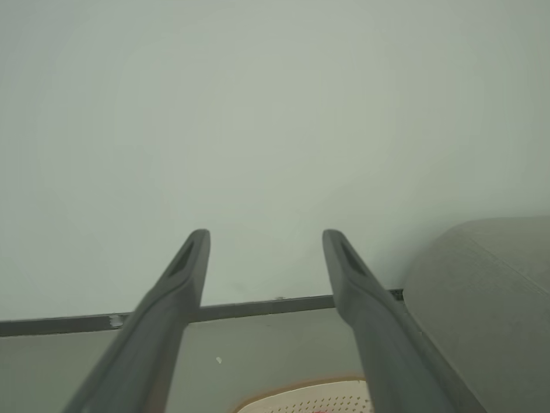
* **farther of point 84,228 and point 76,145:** Point 84,228.
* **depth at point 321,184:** 58.1 cm.
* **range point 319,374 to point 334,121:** 51.6 cm.
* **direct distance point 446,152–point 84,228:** 73.7 cm.
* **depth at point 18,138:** 42.6 cm.
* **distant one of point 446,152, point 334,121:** Point 446,152.
